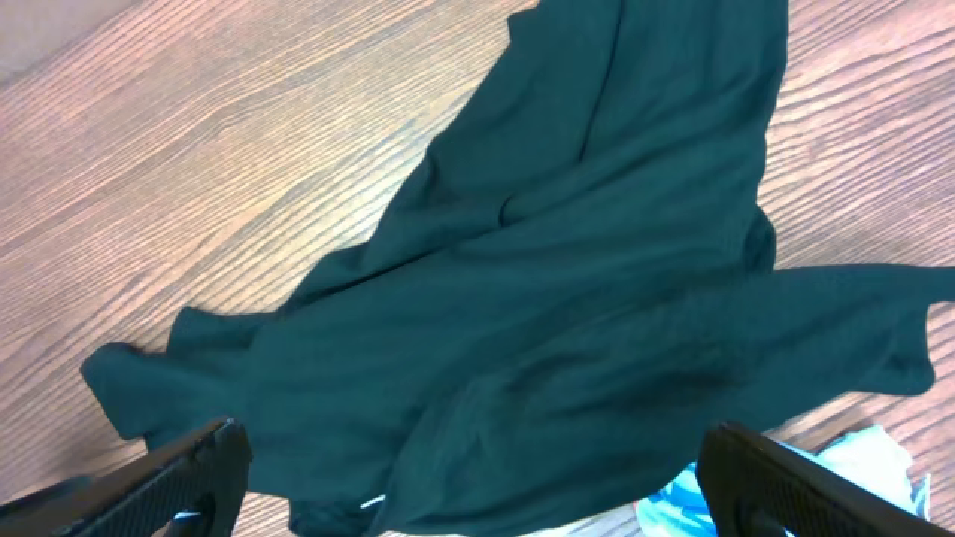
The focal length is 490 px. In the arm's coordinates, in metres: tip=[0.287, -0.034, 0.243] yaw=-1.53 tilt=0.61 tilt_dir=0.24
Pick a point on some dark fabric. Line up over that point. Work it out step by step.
Dark fabric: at (493, 372)
Spot straight below the gripper: (523, 375)
Error right in the picture ≈ -0.022 m
Error up in the picture ≈ 0.003 m
Picture right, in the arm's axes = (cos(yaw), sin(yaw)) = (cos(-1.53), sin(-1.53)) = (0.041, -0.999)
Picture up, in the arm's axes = (-sin(yaw), cos(yaw)) = (0.999, 0.041)
Move = error right · picture right + error up · picture up = -0.022 · (0.041, -0.999) + 0.003 · (0.999, 0.041) = (0.002, 0.022) m
Target = tip + move = (0.287, -0.034) + (0.002, 0.022) = (0.289, -0.012) m
Length of the move = √(0.002² + 0.022²) = 0.022 m
Lined up to begin with (within 0.02 m)? 0.022 ≥ 0.02, so no
